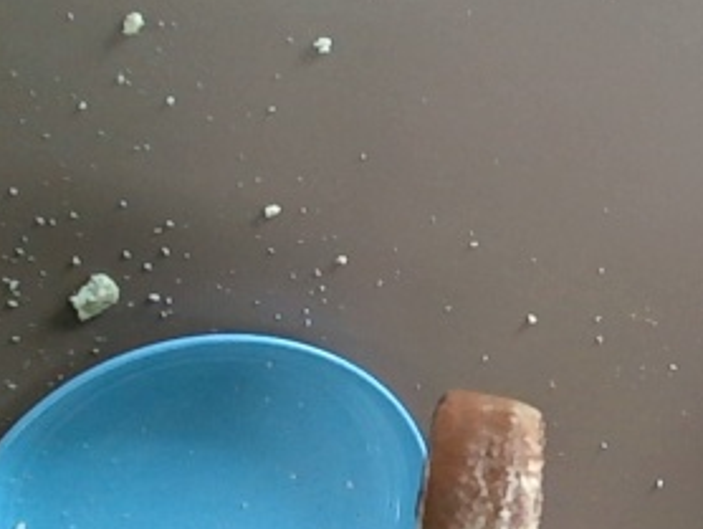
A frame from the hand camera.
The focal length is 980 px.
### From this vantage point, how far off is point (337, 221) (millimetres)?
414 millimetres

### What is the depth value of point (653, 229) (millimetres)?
460 millimetres

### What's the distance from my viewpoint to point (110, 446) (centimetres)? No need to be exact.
42 centimetres

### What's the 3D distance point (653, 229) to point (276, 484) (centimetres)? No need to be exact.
21 centimetres

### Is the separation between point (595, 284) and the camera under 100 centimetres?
Yes

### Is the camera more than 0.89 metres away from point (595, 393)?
No

